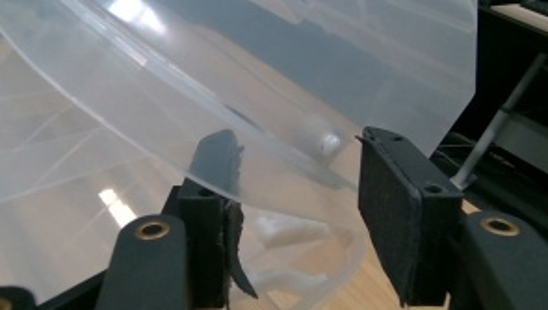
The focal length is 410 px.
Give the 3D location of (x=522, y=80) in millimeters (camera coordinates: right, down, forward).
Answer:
(871, -261, 1408)

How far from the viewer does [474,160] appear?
1.62m

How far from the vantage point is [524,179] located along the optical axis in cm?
190.8

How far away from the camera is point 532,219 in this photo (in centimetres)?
166.2

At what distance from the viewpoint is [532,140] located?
4.858 ft

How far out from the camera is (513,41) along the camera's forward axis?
3.120ft

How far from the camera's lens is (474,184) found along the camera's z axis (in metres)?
1.76

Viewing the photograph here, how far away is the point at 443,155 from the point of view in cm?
187.8

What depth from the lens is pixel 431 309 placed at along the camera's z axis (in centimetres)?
31.6

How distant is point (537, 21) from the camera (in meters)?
1.05
